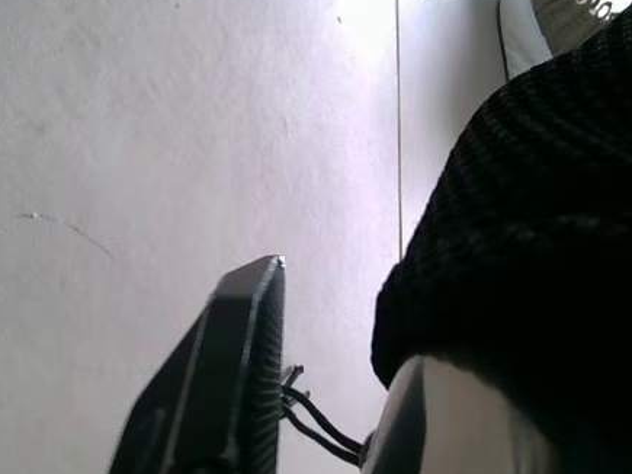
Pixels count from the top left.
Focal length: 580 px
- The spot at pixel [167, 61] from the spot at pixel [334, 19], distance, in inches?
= 4.7
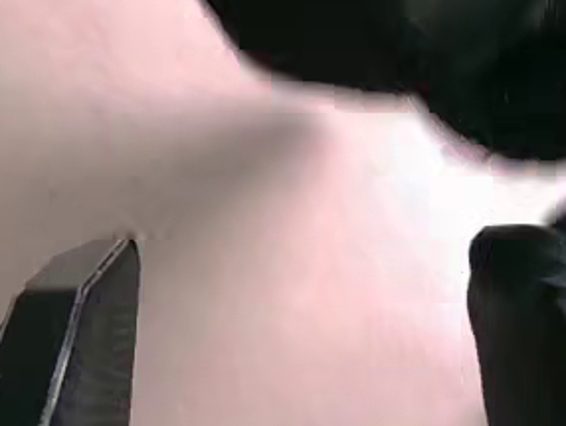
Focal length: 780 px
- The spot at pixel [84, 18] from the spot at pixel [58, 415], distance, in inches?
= 7.3
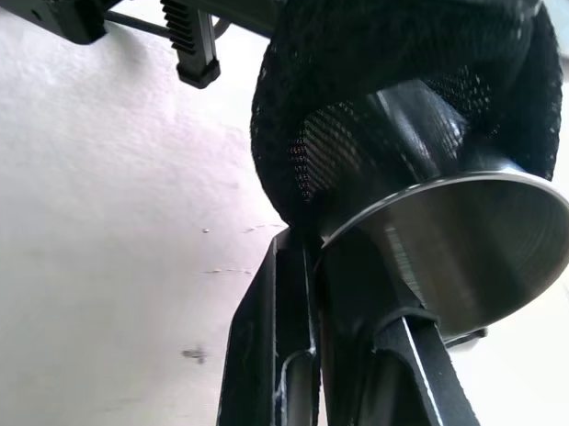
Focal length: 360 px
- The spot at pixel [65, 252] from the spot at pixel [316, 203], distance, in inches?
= 4.4
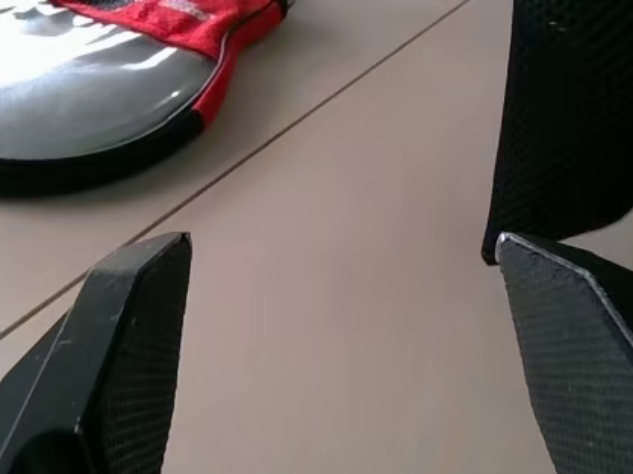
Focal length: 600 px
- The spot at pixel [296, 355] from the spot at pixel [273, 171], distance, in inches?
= 4.1
